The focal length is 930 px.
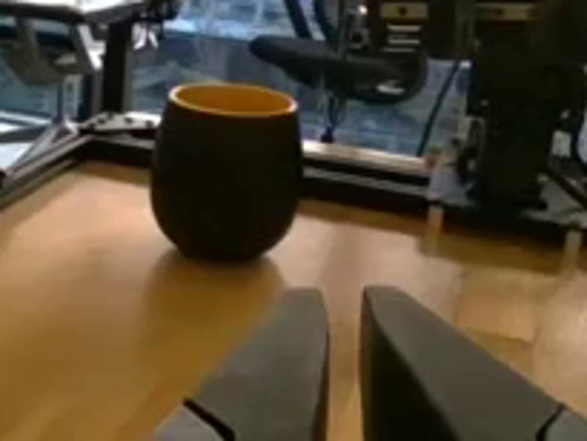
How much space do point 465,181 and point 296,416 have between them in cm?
72.6

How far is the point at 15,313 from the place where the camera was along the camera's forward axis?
1.747ft

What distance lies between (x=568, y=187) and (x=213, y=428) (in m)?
0.741

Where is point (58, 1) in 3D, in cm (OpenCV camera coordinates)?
(-53.9, -50.1, 206.7)

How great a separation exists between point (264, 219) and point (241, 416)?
54.3 centimetres

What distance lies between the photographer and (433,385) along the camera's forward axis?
0.080 meters

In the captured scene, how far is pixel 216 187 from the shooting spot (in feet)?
1.960

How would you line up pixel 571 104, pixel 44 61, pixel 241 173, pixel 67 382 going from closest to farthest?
1. pixel 67 382
2. pixel 241 173
3. pixel 571 104
4. pixel 44 61

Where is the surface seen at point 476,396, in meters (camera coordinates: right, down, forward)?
(0.015, 0.014, 0.078)

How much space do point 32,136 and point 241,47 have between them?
844 mm

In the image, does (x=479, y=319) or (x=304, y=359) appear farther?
(x=479, y=319)

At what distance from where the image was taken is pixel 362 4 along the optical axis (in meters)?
0.606

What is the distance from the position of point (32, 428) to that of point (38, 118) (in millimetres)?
3187

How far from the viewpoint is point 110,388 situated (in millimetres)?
469

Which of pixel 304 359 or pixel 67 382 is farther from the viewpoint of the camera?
pixel 67 382

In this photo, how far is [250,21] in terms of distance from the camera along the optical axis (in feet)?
11.206

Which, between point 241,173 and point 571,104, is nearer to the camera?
point 241,173

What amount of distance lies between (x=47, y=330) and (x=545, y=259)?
0.383 m

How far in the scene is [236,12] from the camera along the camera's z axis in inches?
134.41

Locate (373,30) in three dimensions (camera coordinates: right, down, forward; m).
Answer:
(0.051, -0.125, 0.607)

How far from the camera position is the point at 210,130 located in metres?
0.588

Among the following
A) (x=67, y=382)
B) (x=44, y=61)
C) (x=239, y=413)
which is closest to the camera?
(x=239, y=413)

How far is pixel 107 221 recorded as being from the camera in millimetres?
682
